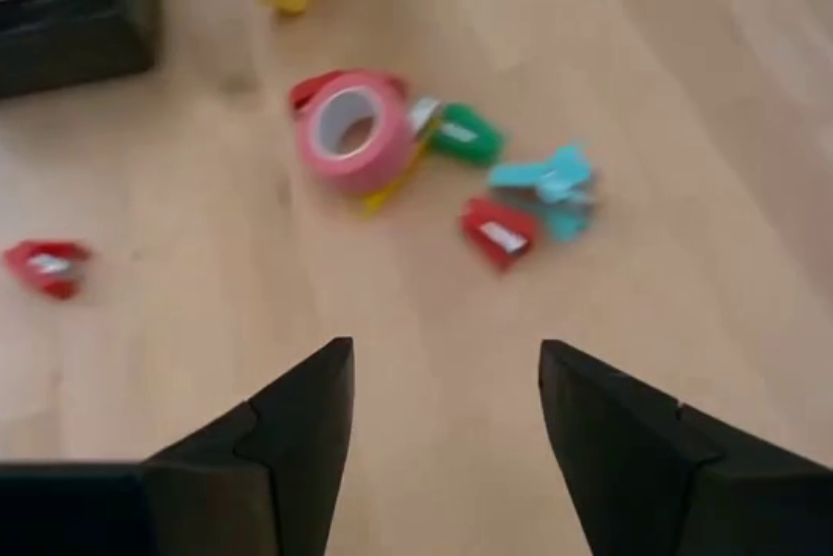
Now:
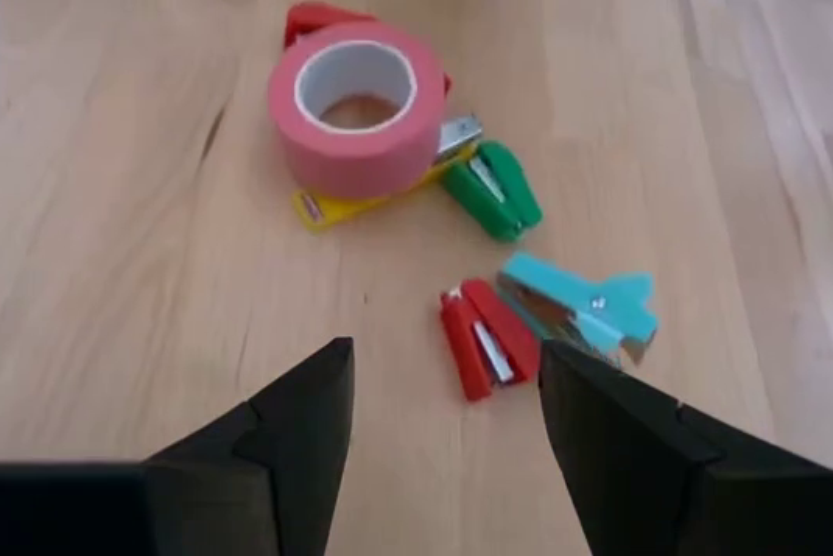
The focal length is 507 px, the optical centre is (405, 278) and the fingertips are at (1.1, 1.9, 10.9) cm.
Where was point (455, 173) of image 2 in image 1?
[436, 138]
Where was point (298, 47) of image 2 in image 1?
[302, 116]
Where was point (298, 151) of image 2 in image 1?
[332, 179]
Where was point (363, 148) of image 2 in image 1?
[367, 157]
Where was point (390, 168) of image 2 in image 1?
[388, 161]
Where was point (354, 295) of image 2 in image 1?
[407, 243]
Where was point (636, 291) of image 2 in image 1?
[572, 153]
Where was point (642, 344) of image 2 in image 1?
[586, 181]
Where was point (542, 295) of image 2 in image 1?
[515, 186]
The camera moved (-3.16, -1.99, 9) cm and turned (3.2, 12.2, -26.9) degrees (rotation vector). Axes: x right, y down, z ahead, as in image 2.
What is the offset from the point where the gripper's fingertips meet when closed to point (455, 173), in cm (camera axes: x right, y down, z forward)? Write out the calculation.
Match in image 1: (436, 138)
Lens distortion: small
Corrected for the turn = (436, 138) rotated by (-3.2, -12.2, 26.9) degrees = (385, 171)
Shift in x = 385 - 455 = -70 px
Pixels from centre = 385 - 405 = -20 px
Depth = (focal length * move right - pixels from centre * move ahead) / shift = (507 * (-3.16) - (-20) * 9) / (-70) = (-1602.12 - (-180)) / (-70) = -1422.12 / (-70) = 20.3 cm
Right of the camera = (x - centre x) * depth / focal length = (455 - 405) * 20.3 / 507 = 2.0 cm
Down from the camera = (y - centre y) * depth / focal length = (173 - 278) * 20.3 / 507 = -4.2 cm
Offset = (right, down, depth) - fingertips = (2.0, -4.2, 20.3) - (1.1, 1.9, 10.9) = (0.9, -6.1, 9.4) cm
Between the fingers? no
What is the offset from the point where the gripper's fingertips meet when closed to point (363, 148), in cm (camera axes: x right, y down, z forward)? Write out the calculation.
Match in image 1: (367, 157)
Lens distortion: small
Corrected for the turn = (367, 157) rotated by (-3.2, -12.2, 26.9) degrees = (315, 154)
Shift in x = 315 - 363 = -48 px
Pixels from centre = 315 - 405 = -90 px
Depth = (focal length * move right - pixels from centre * move ahead) / shift = (507 * (-3.16) - (-90) * 9) / (-48) = (-1602.12 - (-810)) / (-48) = -792.12 / (-48) = 16.5 cm
Right of the camera = (x - centre x) * depth / focal length = (363 - 405) * 16.5 / 507 = -1.4 cm
Down from the camera = (y - centre y) * depth / focal length = (148 - 278) * 16.5 / 507 = -4.2 cm
Offset = (right, down, depth) - fingertips = (-1.4, -4.2, 16.5) - (1.1, 1.9, 10.9) = (-2.5, -6.1, 5.6) cm
Between the fingers? no
